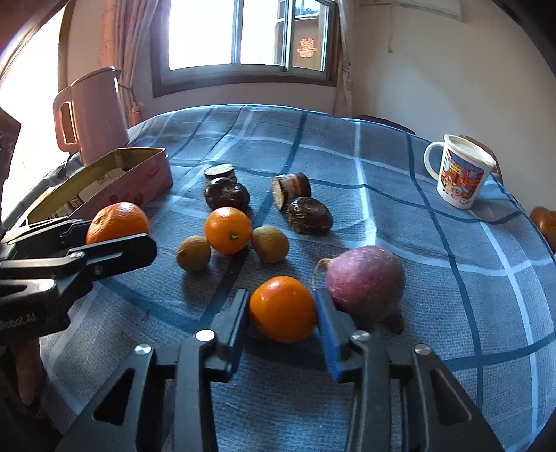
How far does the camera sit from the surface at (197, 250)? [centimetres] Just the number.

14.1

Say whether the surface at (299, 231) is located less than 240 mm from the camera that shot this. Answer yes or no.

Yes.

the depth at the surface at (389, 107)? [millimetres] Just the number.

1788

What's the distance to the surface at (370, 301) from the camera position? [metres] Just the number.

0.098

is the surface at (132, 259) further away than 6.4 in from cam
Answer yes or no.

No.

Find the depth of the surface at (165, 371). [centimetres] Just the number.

6.1

